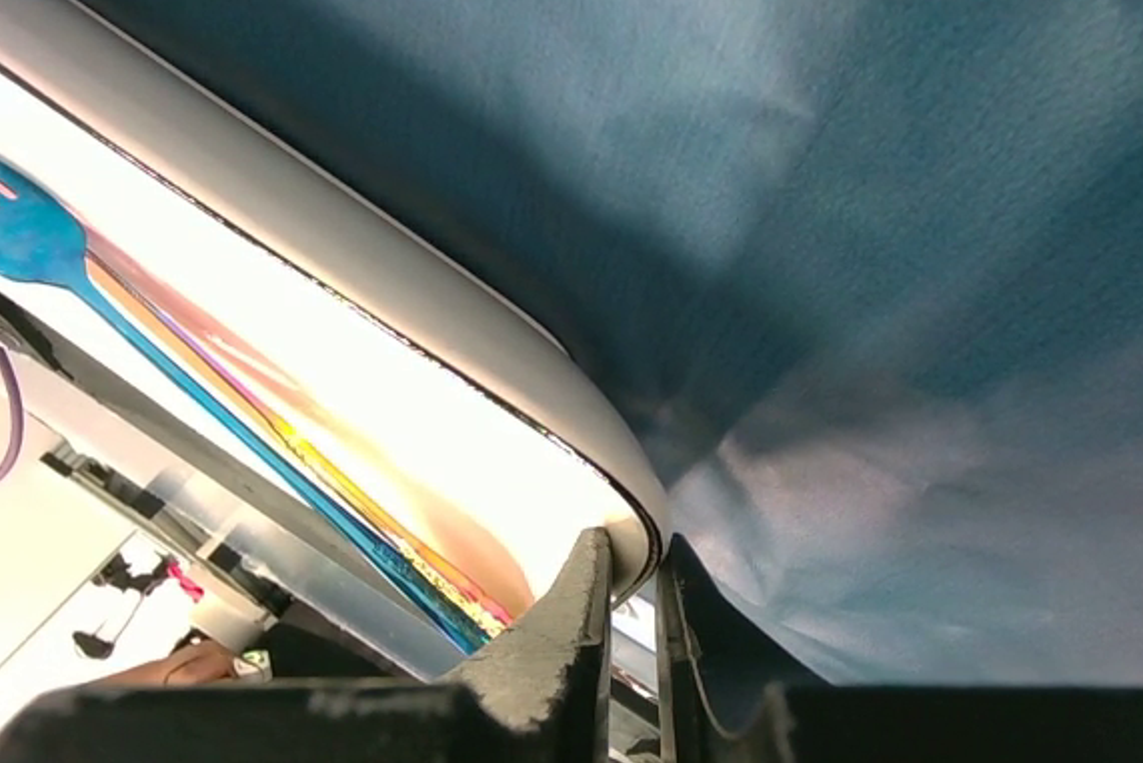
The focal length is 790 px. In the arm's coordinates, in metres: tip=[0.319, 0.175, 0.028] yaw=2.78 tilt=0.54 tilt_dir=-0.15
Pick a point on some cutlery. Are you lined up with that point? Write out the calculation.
Cutlery: at (197, 385)
Where the gripper would land: (691, 457)
Gap right in the image ≈ -0.138 m
Gap up in the image ≈ -0.035 m (measured in the arm's xy plane; from this camera angle, the point appears above the landing spot)
Image right, in the arm's axes = (cos(yaw), sin(yaw)) = (cos(2.78), sin(2.78)) = (-0.935, 0.354)
Image up, in the arm's axes = (-sin(yaw), cos(yaw)) = (-0.354, -0.935)
Move = gap right × image right + gap up × image up = -0.138 × (-0.935, 0.354) + (-0.035) × (-0.354, -0.935) = (0.141, -0.016) m
Target = tip + move = (0.319, 0.175) + (0.141, -0.016) = (0.460, 0.159) m
Length of the move = √(0.141² + (-0.016)²) = 0.142 m
Lined up (within 0.02 m)? 0.142 ≥ 0.02, so no
